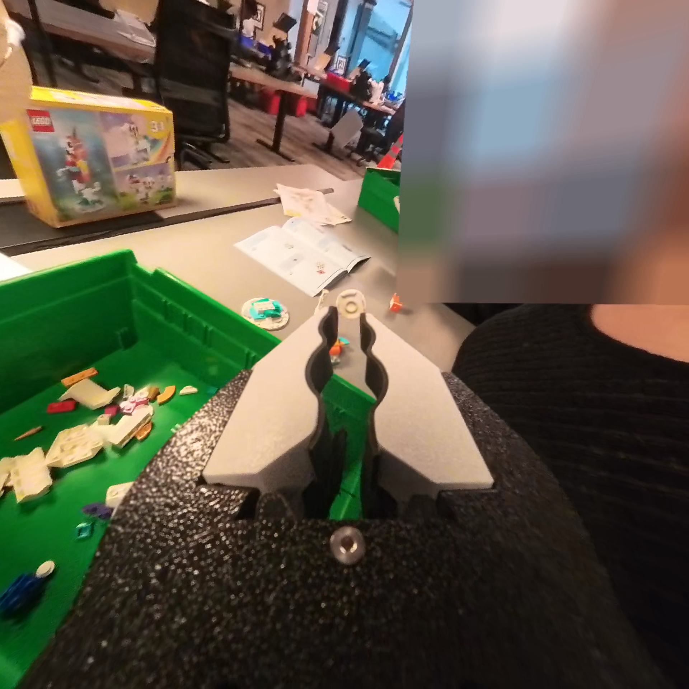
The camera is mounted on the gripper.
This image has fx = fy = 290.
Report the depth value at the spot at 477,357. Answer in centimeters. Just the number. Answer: 41.7
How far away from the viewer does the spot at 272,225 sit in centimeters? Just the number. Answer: 60.3
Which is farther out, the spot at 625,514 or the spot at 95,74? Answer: spot at 95,74
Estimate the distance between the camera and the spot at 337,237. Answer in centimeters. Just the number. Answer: 67.3
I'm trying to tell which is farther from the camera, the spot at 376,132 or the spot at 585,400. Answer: spot at 376,132
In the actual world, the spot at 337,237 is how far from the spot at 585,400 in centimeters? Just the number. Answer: 55.9
